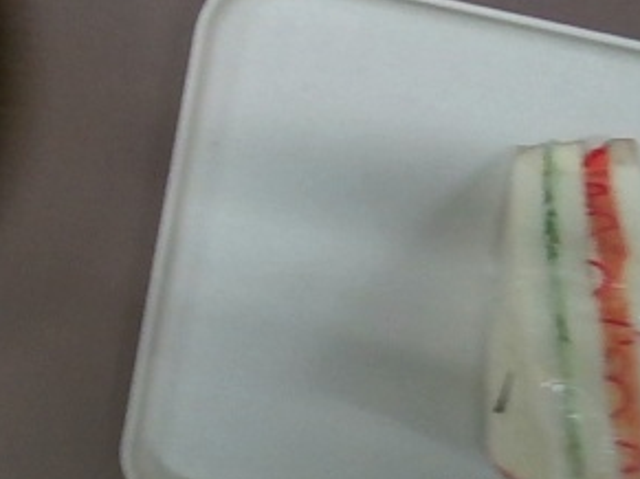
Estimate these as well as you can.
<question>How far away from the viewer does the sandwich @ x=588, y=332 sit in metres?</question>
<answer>0.322 m.</answer>
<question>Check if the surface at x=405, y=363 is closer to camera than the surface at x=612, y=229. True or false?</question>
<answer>False.</answer>
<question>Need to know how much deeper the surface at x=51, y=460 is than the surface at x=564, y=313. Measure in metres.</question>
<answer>0.097 m.</answer>
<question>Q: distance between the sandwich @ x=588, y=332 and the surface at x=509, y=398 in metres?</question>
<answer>0.050 m.</answer>
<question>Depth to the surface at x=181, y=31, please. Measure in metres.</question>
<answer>0.357 m.</answer>
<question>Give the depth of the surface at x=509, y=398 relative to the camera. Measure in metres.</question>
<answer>0.355 m.</answer>
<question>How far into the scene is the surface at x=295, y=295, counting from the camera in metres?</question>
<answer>0.386 m.</answer>
